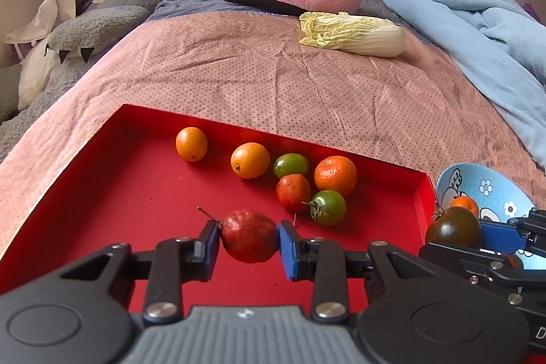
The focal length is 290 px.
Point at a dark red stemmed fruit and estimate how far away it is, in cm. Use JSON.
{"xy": [249, 236], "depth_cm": 13.4}
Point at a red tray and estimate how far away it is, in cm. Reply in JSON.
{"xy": [95, 197], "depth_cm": 22.8}
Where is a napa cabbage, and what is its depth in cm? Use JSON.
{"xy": [353, 34], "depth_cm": 46.9}
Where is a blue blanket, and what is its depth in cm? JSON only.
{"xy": [475, 19], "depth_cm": 57.5}
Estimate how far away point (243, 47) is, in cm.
46.2
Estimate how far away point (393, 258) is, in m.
0.09
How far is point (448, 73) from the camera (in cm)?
47.4
